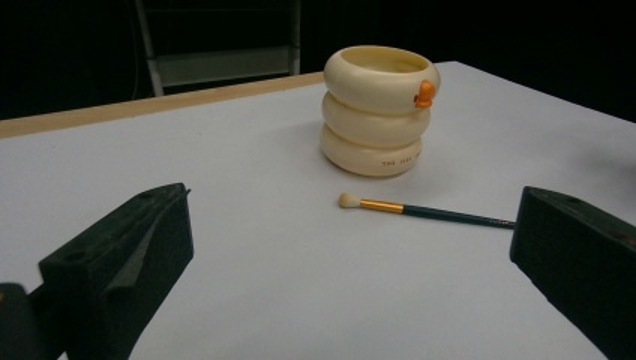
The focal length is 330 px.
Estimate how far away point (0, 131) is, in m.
0.373
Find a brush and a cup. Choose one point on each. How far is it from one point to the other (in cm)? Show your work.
Brush: pixel (420, 210), depth: about 27.1 cm
Cup: pixel (378, 108), depth: about 26.5 cm
Gap across the image: about 9.1 cm
Depth gap = 27.1 - 26.5 = 0.6 cm
Distance = sqrt(gap across the image^2 + depth gap^2) = sqrt(9.1^2 + 0.6^2) = 9.1 cm
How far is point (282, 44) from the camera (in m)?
1.779
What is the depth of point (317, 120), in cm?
40.7
